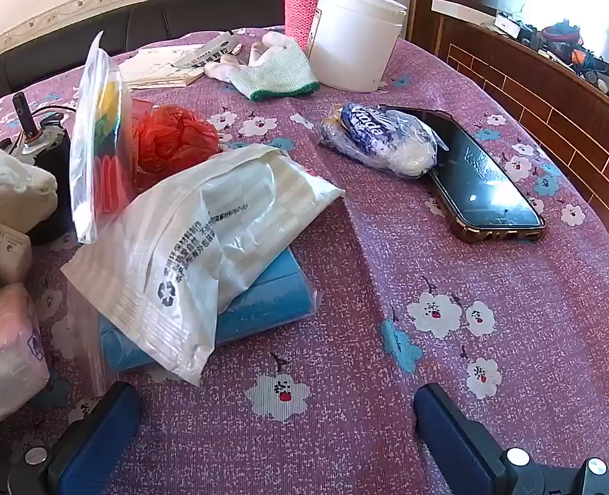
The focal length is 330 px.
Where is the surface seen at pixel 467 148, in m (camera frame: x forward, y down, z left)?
(0.229, -0.081, -0.128)

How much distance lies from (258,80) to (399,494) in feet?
0.998

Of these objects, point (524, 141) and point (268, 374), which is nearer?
point (268, 374)

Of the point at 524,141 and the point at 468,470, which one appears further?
the point at 524,141

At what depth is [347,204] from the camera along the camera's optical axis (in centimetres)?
17.1

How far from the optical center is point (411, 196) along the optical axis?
195mm

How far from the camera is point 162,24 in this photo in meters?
1.056

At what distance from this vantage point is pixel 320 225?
6.45 inches

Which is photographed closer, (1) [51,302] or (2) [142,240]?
(2) [142,240]

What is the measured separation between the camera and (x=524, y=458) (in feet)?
0.181

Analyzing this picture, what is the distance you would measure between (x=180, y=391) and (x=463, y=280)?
13.7 centimetres

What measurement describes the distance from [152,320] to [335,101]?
0.858 feet

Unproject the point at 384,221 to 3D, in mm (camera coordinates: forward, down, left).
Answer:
(175, -15, -43)

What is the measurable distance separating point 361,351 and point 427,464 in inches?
2.00

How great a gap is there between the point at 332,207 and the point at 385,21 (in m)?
0.215

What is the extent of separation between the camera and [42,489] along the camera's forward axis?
3.8cm

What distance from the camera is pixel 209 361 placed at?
11.4 centimetres

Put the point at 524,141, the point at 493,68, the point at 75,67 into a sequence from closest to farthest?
the point at 524,141 < the point at 493,68 < the point at 75,67

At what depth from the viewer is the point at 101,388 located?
10.0cm

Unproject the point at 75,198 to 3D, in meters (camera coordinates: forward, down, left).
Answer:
(0.075, -0.016, 0.063)

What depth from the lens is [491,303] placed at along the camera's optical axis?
0.142 metres

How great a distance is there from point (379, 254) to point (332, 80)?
21.7 centimetres

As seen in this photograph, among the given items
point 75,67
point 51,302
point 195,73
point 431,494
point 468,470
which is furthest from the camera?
point 75,67
